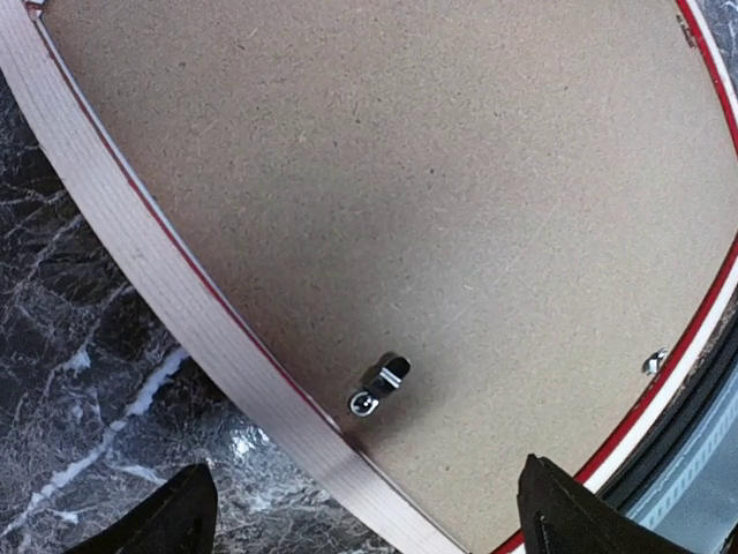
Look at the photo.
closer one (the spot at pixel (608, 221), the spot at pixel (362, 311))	the spot at pixel (362, 311)
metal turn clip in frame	1
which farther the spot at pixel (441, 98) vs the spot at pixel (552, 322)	the spot at pixel (552, 322)
